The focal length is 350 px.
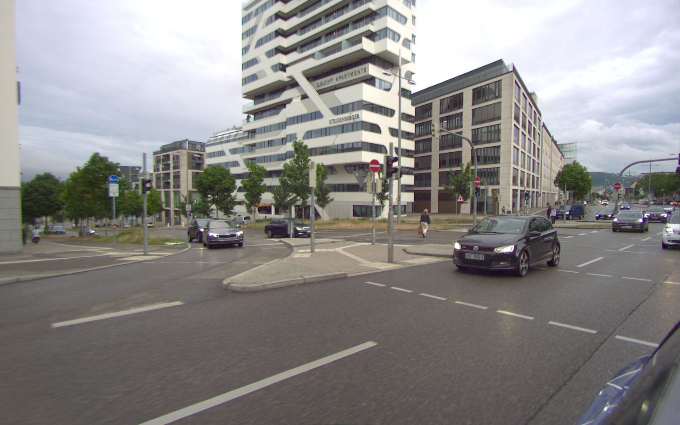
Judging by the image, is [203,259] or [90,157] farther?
[90,157]

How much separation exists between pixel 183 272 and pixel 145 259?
4.71 metres

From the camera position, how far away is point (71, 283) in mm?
7431

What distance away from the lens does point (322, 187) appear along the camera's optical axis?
175 ft

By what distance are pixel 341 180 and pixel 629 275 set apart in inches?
2106

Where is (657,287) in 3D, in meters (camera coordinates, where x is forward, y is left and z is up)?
(6.86, -6.28, -1.48)

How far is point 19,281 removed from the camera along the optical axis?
303 inches

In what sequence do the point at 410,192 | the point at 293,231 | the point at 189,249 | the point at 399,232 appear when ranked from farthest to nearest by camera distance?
the point at 410,192 > the point at 399,232 > the point at 293,231 > the point at 189,249

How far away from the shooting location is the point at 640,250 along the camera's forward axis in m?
12.8

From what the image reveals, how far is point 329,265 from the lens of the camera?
9064 mm

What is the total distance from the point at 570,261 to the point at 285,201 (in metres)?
51.4

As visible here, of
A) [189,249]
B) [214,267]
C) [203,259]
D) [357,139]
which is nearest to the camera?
[214,267]

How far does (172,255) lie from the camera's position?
44.1 feet

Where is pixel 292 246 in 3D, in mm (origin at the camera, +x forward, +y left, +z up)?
(16233, 2004, -1688)

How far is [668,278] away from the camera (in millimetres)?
7846

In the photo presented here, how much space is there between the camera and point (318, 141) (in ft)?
198

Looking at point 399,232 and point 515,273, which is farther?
point 399,232

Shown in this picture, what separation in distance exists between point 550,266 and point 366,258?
4.90 metres

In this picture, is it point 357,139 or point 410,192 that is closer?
point 357,139

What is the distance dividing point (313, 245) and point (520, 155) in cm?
5848

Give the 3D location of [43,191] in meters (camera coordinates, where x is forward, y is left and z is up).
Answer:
(54.68, 45.49, 2.59)

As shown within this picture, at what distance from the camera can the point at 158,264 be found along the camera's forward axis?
1031cm

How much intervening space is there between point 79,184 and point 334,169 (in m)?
37.1
